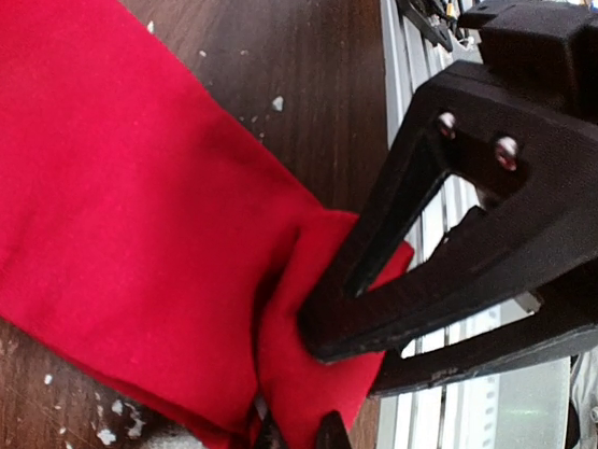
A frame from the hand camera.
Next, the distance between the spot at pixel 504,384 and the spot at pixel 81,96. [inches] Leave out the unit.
11.7
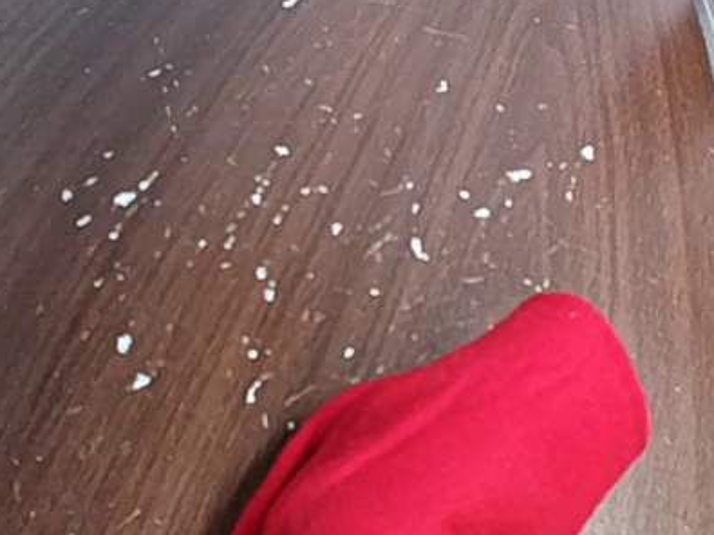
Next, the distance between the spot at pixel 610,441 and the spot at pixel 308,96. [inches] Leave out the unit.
5.1
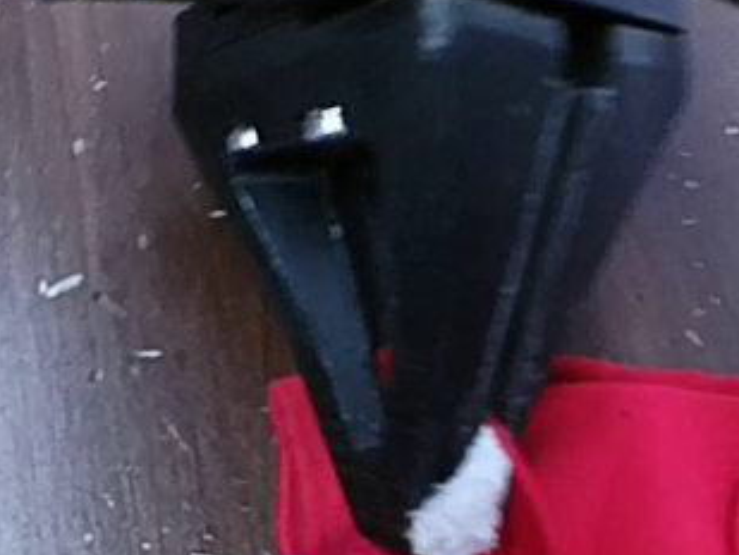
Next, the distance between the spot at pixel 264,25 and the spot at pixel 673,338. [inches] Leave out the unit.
4.2
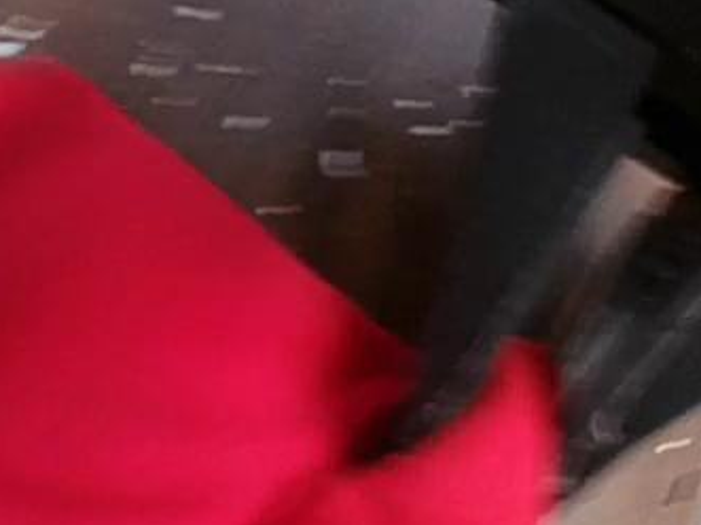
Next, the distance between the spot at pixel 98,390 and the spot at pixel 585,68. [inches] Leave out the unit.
3.2
